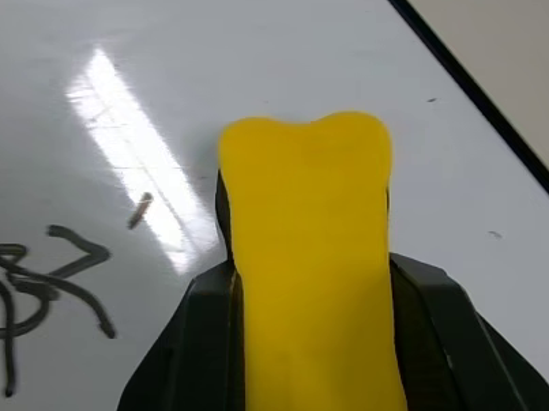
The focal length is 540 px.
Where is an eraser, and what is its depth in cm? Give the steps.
Location: (311, 313)
Opposite edges: (242, 312), (393, 302)
Apparent size = √((393 - 242)² + (312 - 302)²) = 151 px
Physical size ≈ 2.4 cm
Distance from the camera = focal length · physical size / apparent size = 540 · 2.4 / 151 = 8.6 cm
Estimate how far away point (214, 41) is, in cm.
12.0
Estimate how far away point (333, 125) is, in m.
0.09
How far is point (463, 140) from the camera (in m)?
0.12
